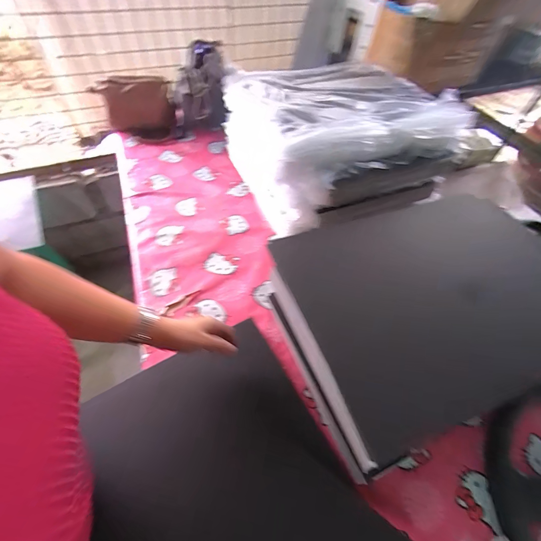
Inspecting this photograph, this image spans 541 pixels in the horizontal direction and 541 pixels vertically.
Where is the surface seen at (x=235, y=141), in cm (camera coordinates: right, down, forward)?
(-11.6, -42.2, 94.4)

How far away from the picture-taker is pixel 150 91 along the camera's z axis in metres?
1.028

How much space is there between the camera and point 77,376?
27.6 cm

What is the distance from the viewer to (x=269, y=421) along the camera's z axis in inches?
21.27

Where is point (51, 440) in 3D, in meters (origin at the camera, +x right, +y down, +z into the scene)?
(-0.180, 0.140, 0.238)

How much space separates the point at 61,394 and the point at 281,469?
40.2cm

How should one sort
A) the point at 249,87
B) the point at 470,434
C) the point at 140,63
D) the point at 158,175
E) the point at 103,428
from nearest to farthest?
the point at 103,428, the point at 470,434, the point at 249,87, the point at 158,175, the point at 140,63

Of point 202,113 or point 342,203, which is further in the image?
point 202,113

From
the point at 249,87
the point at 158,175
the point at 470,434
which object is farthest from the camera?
the point at 158,175

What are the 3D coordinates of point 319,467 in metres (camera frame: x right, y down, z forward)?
(0.086, 0.341, 0.502)

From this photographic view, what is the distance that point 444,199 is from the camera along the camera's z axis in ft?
2.497

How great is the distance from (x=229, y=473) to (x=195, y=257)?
48.0 cm

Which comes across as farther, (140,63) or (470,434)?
(140,63)

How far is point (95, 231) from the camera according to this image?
4.454ft

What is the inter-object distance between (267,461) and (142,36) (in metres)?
1.306

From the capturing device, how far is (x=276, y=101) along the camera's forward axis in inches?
29.50

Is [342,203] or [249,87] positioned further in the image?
[249,87]

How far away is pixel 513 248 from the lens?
2.571 ft

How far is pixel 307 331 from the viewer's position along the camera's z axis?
0.547m

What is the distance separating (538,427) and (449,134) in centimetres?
65.3

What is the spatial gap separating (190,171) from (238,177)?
164 millimetres

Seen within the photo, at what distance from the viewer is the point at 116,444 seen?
1.578 ft

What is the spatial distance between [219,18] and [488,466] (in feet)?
4.822
